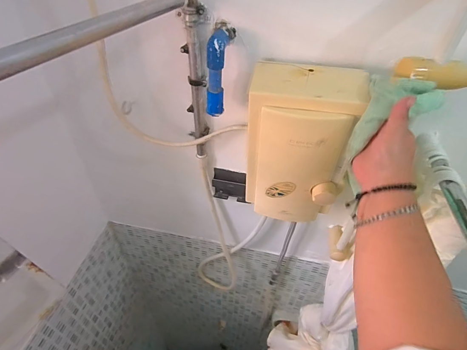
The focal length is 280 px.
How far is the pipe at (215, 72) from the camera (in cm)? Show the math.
Edge pixels: (221, 28), (212, 116)
Actual span ≈ 14.3 cm
Span in pixels = √((221 - 212)² + (116 - 28)²) = 88 px
Distance from the camera = focal length · actual span / span in pixels = 280 · 14.3 / 88 = 45.5 cm
